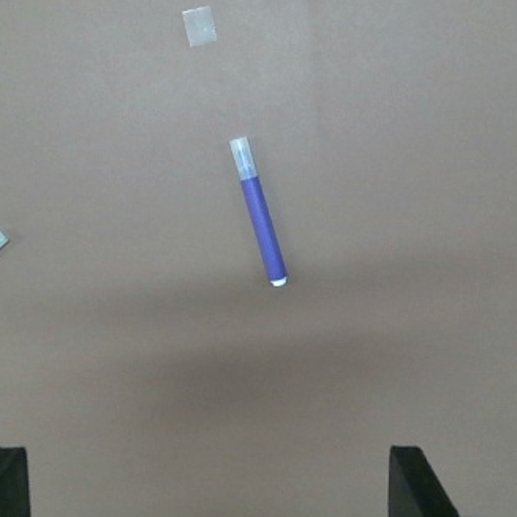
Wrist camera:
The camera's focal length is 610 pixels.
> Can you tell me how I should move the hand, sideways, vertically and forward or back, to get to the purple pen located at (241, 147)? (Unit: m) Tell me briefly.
Approximately 0.003 m right, 0.100 m up and 0.367 m forward.
